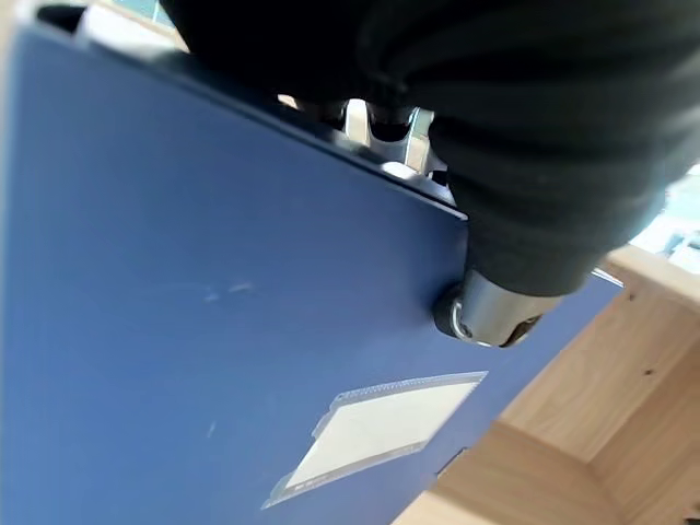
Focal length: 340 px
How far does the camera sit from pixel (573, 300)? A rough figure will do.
16 cm

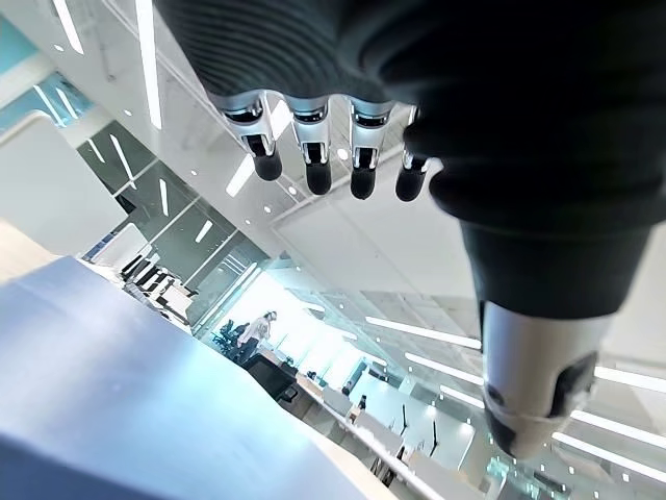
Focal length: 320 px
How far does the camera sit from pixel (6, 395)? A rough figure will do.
13 cm

